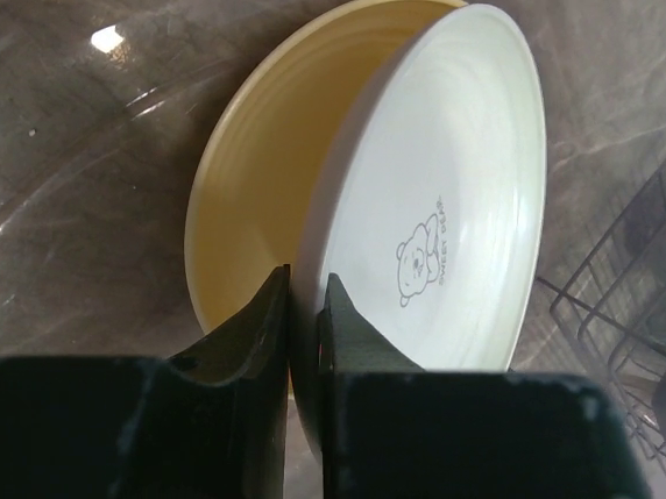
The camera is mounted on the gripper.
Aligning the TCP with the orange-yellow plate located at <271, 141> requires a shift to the left.
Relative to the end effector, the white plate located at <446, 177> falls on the right.
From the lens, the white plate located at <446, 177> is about 19.2 centimetres away.
